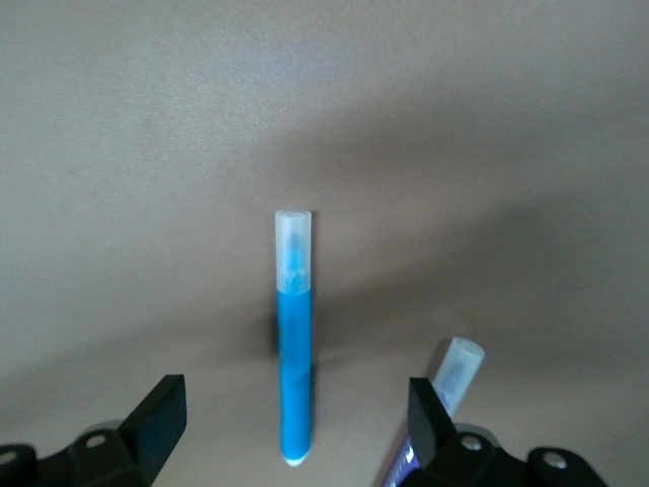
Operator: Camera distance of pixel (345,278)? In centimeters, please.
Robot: I'd estimate 18.3 cm.
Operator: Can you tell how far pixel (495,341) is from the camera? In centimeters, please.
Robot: Roughly 19.0 cm.
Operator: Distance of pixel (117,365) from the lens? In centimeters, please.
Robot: Roughly 20.0 cm from the viewpoint.
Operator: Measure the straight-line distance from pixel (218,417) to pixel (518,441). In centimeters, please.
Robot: I'd say 16.0 cm.
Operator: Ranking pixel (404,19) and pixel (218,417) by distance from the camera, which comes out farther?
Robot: It's pixel (218,417).
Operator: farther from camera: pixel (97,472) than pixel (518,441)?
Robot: No
